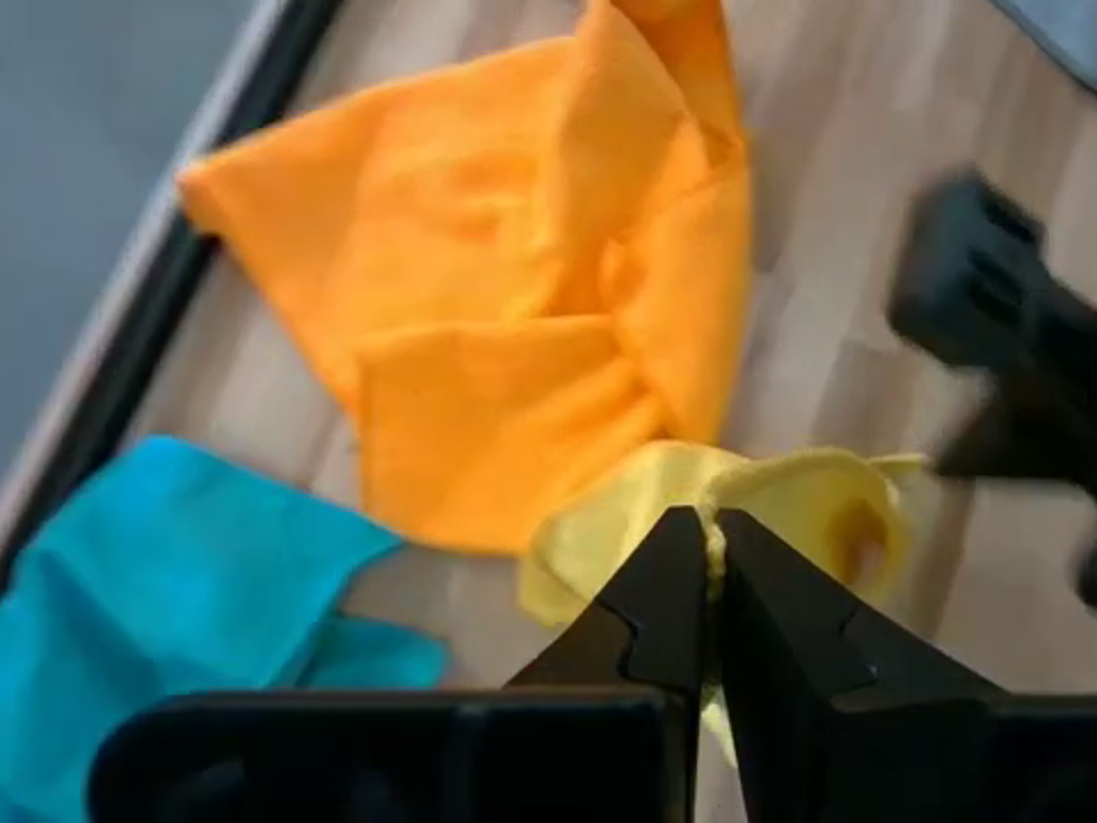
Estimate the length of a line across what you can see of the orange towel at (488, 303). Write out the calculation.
True size ≈ 23.1 cm
Edge pixels: (317, 372), (746, 200)
Apparent size = √((746 − 317)² + (372 − 200)²) = 462 px
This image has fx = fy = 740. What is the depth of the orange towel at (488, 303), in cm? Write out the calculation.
Distance from the camera = focal length × true size / apparent size = 740 × 23.1 / 462 = 37.0 cm
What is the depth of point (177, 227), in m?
0.372
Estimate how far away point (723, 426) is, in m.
0.373
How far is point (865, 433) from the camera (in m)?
0.375
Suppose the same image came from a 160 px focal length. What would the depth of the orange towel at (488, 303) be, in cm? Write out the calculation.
Distance from the camera = focal length × true size / apparent size = 160 × 23.1 / 462 = 8.0 cm
